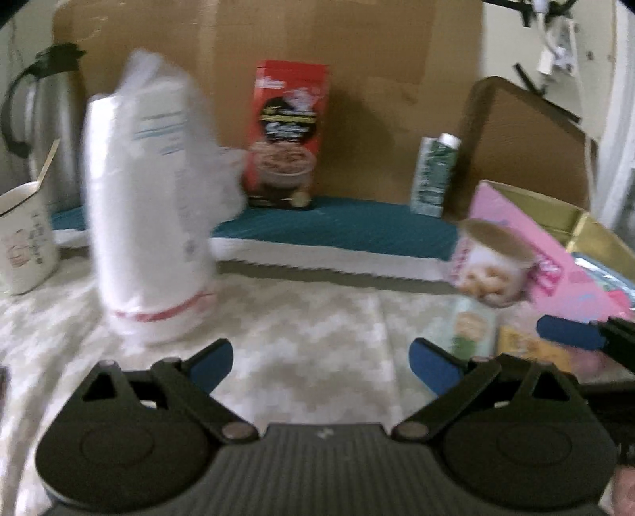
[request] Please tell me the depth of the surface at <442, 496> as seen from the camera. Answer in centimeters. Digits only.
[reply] 3.8
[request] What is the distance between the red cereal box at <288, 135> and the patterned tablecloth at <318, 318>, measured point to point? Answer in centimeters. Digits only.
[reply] 22.8
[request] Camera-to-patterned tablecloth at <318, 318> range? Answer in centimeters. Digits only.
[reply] 21.5
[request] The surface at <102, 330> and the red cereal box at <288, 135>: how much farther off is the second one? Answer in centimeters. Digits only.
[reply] 15.5
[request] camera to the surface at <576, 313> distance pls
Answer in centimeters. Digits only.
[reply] 20.2
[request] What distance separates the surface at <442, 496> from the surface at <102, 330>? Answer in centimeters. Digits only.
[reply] 22.7
